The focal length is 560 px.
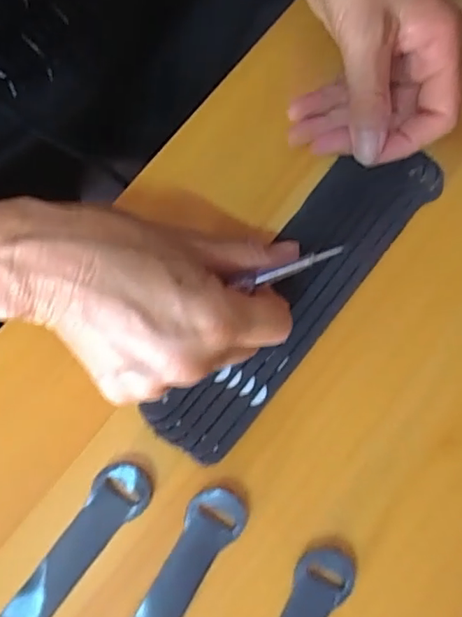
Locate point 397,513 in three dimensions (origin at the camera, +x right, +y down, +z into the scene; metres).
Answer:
(0.080, 0.098, 0.270)

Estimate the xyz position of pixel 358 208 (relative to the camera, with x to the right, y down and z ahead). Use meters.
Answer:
(0.068, -0.054, 0.298)

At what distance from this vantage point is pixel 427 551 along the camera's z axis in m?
0.27

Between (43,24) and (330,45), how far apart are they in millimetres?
173

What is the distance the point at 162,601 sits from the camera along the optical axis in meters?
0.26

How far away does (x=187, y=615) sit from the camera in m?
0.26

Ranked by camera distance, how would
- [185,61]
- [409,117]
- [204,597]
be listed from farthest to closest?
[185,61] > [409,117] > [204,597]

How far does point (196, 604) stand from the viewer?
0.26 m

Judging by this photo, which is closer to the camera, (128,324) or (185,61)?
(128,324)

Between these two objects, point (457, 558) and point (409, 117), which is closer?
point (457, 558)

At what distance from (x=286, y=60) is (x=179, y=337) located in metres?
0.20

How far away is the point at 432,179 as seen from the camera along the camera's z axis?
306 millimetres

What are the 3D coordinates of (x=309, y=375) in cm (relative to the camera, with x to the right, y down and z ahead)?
(4.0, 3.4, 28.6)

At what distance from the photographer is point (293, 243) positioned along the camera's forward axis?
0.29 m

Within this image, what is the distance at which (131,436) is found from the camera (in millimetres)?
278

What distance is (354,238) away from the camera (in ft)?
0.97

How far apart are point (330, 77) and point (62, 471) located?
0.849 feet

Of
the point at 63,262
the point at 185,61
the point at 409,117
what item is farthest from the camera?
the point at 185,61

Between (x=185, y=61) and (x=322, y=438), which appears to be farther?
(x=185, y=61)

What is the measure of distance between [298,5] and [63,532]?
318mm

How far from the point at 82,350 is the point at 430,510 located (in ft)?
0.59

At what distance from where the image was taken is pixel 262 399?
0.28 m

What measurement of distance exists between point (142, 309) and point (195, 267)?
0.03 meters
